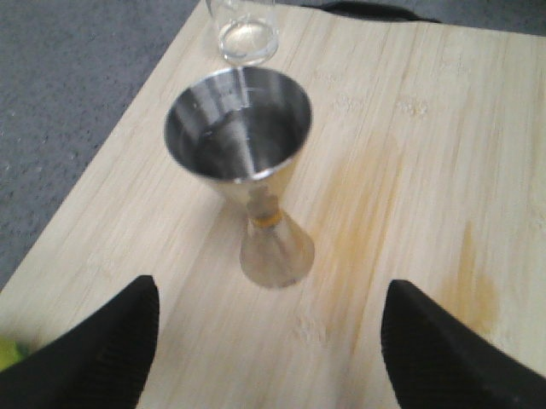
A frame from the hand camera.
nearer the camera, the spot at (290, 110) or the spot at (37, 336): the spot at (290, 110)
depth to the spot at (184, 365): 20 cm
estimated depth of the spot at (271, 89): 16 cm
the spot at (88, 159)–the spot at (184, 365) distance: 17 cm
